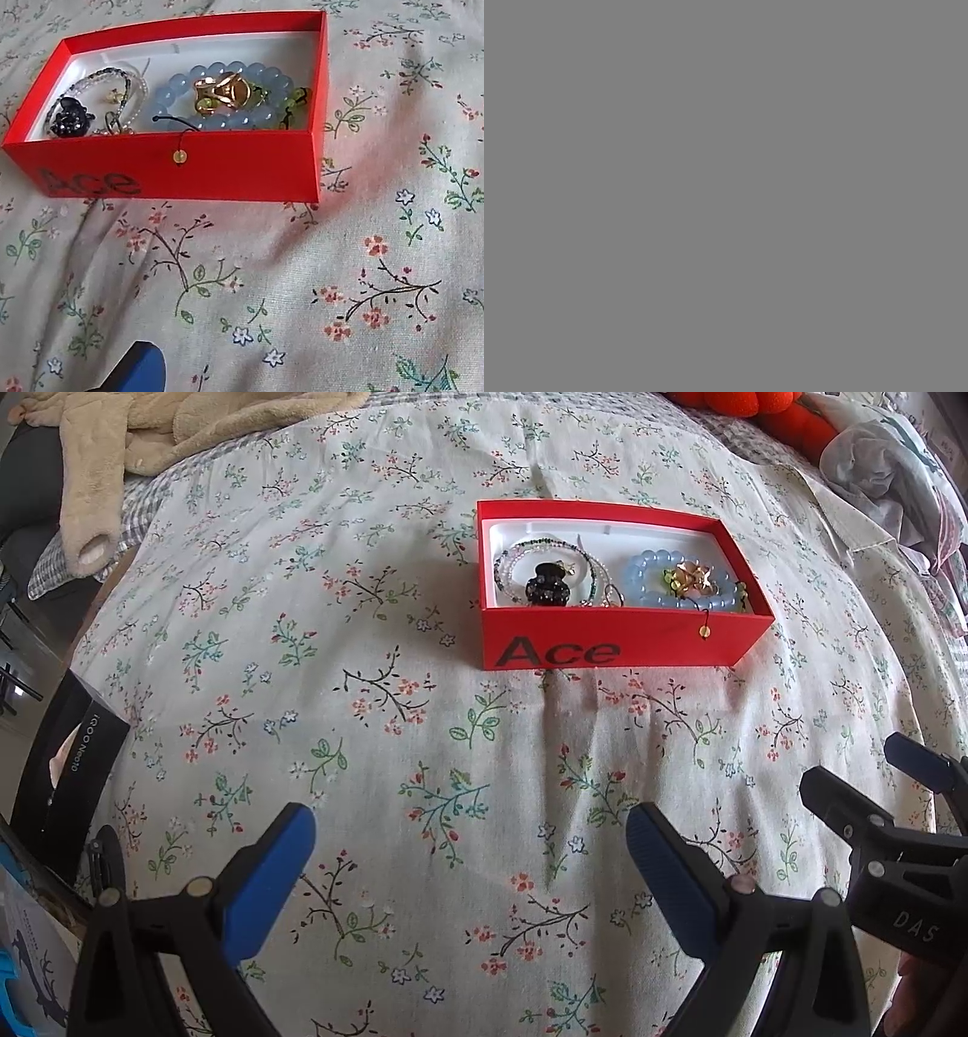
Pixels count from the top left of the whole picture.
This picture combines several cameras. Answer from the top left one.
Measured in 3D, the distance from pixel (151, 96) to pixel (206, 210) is 0.073 m.
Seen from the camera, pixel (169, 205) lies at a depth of 0.232 m.
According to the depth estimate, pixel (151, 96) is 0.233 m from the camera.
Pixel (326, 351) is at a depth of 0.171 m.
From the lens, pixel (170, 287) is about 0.199 m away.
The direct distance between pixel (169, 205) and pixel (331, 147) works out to 0.097 m.
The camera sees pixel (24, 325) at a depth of 0.212 m.
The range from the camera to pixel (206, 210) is 0.224 m.
